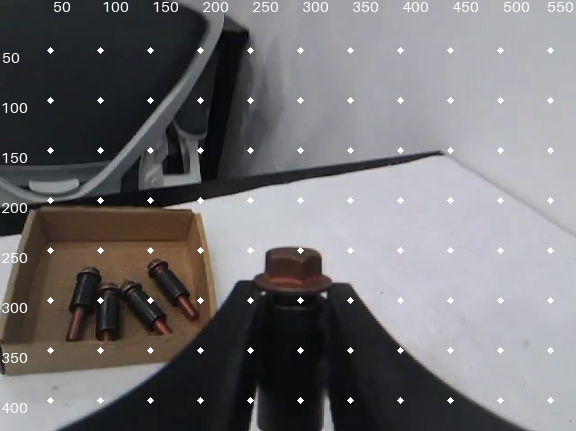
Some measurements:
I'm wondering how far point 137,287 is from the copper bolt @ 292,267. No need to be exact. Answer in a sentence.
The Euclidean distance from the copper bolt @ 292,267 to point 137,287 measures 326 millimetres.
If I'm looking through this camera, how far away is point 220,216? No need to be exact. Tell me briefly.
The camera sees point 220,216 at a depth of 546 millimetres.
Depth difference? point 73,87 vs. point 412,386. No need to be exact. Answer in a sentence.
Subtracting the depth of point 412,386 from that of point 73,87 gives 579 millimetres.
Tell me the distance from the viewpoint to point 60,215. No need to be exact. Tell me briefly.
The image puts point 60,215 at a depth of 437 millimetres.
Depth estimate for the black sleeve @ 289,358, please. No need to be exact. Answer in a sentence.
The z-distance from the camera to the black sleeve @ 289,358 is 108 millimetres.
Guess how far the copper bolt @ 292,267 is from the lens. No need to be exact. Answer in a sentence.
The camera sees the copper bolt @ 292,267 at a depth of 114 millimetres.
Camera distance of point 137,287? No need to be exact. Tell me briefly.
The camera depth at point 137,287 is 402 millimetres.
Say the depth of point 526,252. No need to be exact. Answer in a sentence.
From where the picture was taken, point 526,252 is about 638 millimetres away.
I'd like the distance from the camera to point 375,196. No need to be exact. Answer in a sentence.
Seen from the camera, point 375,196 lies at a depth of 682 millimetres.
